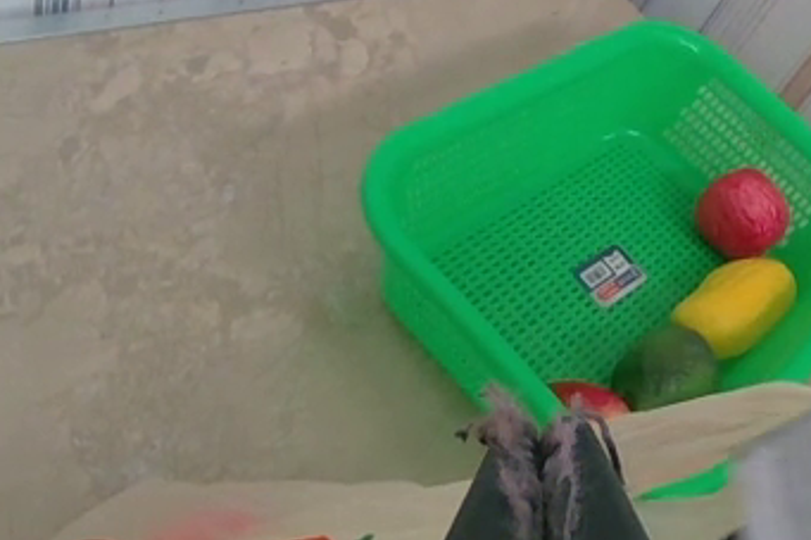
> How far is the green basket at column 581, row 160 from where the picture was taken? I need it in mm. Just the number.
731
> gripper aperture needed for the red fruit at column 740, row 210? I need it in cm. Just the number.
6.3
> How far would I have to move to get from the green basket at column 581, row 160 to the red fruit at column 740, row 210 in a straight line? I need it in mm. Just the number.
128
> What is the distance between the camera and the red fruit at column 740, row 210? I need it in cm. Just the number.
69.1
